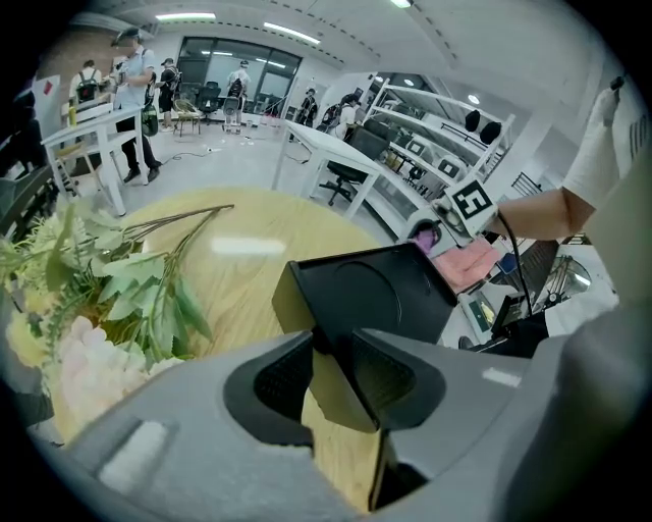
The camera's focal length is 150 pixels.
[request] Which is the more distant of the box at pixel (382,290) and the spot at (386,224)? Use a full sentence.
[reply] Given the box at pixel (382,290) and the spot at (386,224), the farther one from the lens is the spot at (386,224).
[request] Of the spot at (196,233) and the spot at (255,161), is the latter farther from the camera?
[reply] Yes
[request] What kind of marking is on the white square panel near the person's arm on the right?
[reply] It has a blocky black-and-white pattern, like a square visual marker.
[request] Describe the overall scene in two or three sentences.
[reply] A gripper is reaching over a round wooden table, with a box that has a black face between its jaws and a bunch of flowers and leaves to the left. Behind it is a bright, white room with tables, chairs and shelves. Several people are standing around in the background, and someone's arm reaches in from the right.
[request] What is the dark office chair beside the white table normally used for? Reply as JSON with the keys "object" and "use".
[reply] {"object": "office chair", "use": "sitting on, usually while working at a desk or table"}
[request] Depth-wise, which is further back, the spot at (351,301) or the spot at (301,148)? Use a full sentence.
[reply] Checking the spot at (351,301) against the spot at (301,148), the farther from the camera turns out to be the spot at (301,148).
